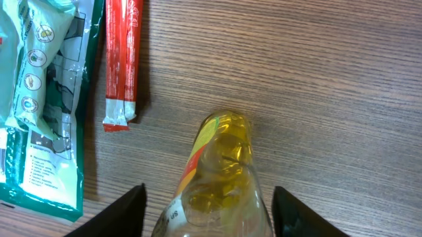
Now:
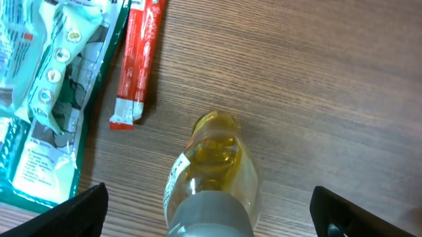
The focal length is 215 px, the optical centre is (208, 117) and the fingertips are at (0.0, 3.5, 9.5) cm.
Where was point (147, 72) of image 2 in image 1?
[134, 67]
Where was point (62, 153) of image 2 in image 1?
[62, 158]
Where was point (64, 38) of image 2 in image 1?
[35, 38]
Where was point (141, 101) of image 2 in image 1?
[132, 100]
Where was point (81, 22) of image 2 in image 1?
[51, 15]
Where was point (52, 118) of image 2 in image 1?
[43, 126]
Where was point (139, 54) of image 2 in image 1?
[123, 46]
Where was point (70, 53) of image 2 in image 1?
[45, 55]
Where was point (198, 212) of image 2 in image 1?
out of view
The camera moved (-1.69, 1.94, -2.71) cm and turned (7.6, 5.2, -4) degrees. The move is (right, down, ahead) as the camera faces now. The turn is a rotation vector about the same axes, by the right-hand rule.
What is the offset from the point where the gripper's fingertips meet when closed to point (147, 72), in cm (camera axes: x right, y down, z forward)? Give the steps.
In image 1: (134, 67)
Lens distortion: small
Corrected for the turn = (134, 67) rotated by (-7.6, -5.2, 4) degrees = (116, 89)
Parallax in x = 116 - 147 = -31 px
Pixels from centre = 116 - 208 = -92 px
Depth = (focal length * move right - pixels from centre * move ahead) / parallax = (215 * (-1.69) - (-92) * (-2.71)) / (-31) = (-363.35 - 249.32) / (-31) = -612.67 / (-31) = 19.8 cm
Right of the camera = (x - centre x) * depth / focal length = (147 - 208) * 19.8 / 215 = -5.6 cm
Down from the camera = (y - centre y) * depth / focal length = (72 - 117) * 19.8 / 215 = -4.1 cm
Offset = (right, down, depth) - fingertips = (-5.6, -4.1, 19.8) - (0.0, 3.5, 9.5) = (-5.6, -7.6, 10.3) cm
Between the fingers? no
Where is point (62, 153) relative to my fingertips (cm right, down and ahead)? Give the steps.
In image 1: (62, 158)
Lens distortion: small
Corrected for the turn = (62, 158) rotated by (-7.6, -5.2, 4) degrees = (22, 180)
Parallax in x = 22 - 62 = -40 px
Pixels from centre = 22 - 208 = -186 px
Depth = (focal length * move right - pixels from centre * move ahead) / parallax = (215 * (-1.69) - (-186) * (-2.71)) / (-40) = (-363.35 - 504.06) / (-40) = -867.41 / (-40) = 21.7 cm
Right of the camera ~ -14.9 cm
Down from the camera ~ 3.6 cm
Offset = (right, down, depth) - fingertips = (-14.9, 3.6, 21.7) - (0.0, 3.5, 9.5) = (-14.9, 0.1, 12.2) cm
Between the fingers? no
